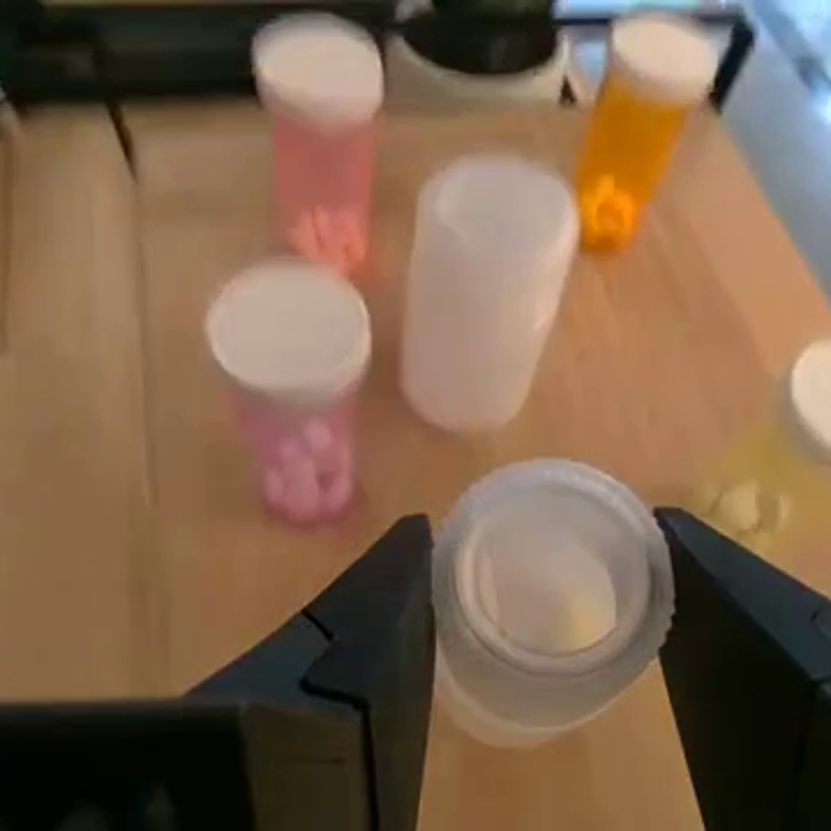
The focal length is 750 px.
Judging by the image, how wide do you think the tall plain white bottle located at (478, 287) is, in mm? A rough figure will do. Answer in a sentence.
A grasp on the tall plain white bottle located at (478, 287) requires a jaw opening of about 32 millimetres.
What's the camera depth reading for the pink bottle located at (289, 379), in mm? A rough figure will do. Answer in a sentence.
The pink bottle located at (289, 379) has a depth from the camera of 119 millimetres.
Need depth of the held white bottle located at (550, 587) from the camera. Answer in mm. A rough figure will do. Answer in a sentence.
Looking through the camera, the held white bottle located at (550, 587) is about 96 millimetres away.
